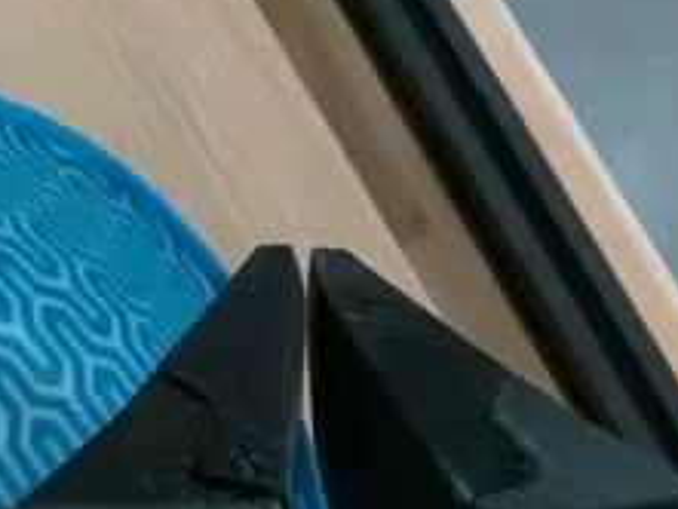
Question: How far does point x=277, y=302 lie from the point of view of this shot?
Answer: 3.6in.

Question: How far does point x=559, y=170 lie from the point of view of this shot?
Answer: 9.0in.

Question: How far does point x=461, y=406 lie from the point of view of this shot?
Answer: 2.9in.

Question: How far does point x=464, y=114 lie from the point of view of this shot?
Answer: 9.0in.

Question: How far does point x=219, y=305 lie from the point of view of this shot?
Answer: 3.6in.

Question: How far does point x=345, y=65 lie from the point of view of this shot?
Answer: 9.3in.

